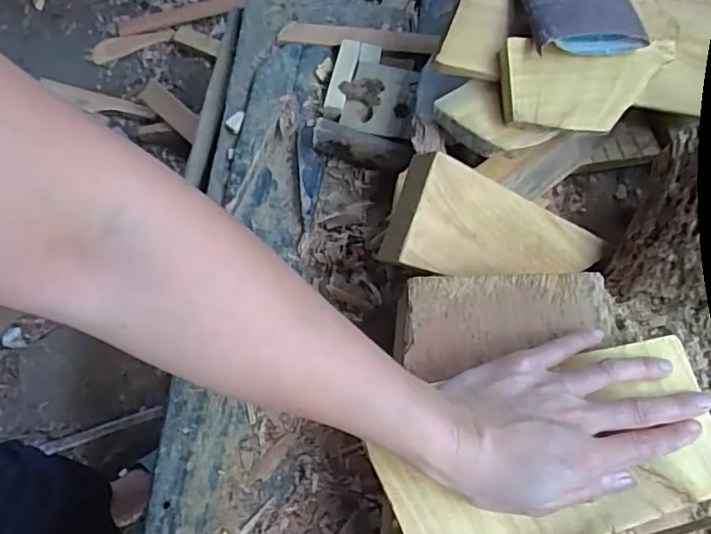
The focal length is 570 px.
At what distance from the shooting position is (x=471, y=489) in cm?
32.2

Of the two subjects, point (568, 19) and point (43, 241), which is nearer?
point (43, 241)

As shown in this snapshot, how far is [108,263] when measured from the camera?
197 millimetres

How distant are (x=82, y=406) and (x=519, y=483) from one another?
1069 millimetres

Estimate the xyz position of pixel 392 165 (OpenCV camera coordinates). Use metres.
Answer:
(0.038, -0.104, 0.587)

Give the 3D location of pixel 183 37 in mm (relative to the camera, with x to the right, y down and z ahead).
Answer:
(-431, -574, 1434)

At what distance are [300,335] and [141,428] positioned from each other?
1.039 metres

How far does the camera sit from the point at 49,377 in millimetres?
1180

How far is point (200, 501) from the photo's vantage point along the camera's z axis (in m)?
0.520

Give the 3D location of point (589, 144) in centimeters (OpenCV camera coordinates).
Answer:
(24.5, -12.8, 60.2)

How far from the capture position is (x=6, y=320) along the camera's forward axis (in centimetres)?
114.2

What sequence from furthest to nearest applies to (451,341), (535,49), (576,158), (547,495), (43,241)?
(576,158) > (535,49) > (451,341) > (547,495) > (43,241)

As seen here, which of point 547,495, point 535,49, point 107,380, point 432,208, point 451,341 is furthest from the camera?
point 107,380

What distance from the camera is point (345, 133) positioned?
23.61 inches

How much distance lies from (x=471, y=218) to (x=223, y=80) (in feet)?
1.327

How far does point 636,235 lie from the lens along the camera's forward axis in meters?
0.521

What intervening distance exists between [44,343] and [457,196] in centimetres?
105.3

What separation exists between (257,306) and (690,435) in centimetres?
28.8

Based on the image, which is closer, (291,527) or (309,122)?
(291,527)

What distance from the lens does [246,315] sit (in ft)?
0.741

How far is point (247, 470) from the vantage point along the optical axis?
0.529 meters

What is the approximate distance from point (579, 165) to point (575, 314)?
0.241 meters

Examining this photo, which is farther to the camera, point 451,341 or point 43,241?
point 451,341
